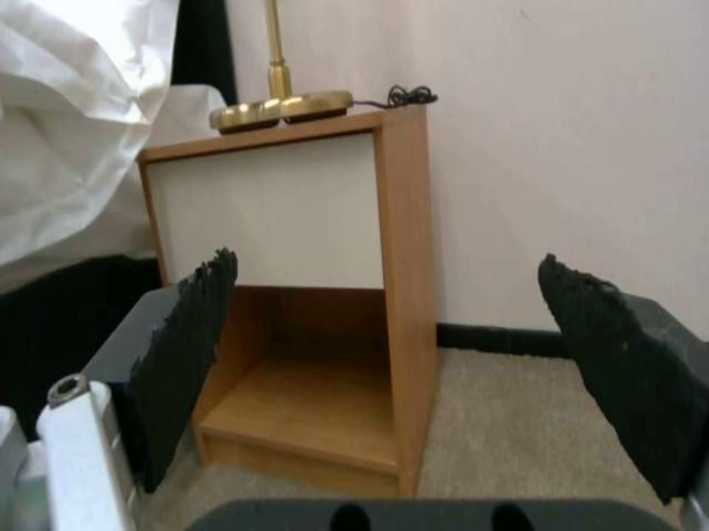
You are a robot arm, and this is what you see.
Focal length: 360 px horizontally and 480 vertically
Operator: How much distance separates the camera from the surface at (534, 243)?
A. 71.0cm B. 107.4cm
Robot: A. 71.0cm
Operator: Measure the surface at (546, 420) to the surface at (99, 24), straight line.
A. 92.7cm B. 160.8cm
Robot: A. 92.7cm
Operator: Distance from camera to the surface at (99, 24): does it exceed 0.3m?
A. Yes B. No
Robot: A. Yes
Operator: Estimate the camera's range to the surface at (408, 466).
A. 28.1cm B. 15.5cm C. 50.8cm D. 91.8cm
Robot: C. 50.8cm
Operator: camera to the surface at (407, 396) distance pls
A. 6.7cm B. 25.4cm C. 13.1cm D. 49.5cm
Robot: D. 49.5cm
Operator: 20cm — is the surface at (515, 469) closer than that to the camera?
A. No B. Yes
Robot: A. No
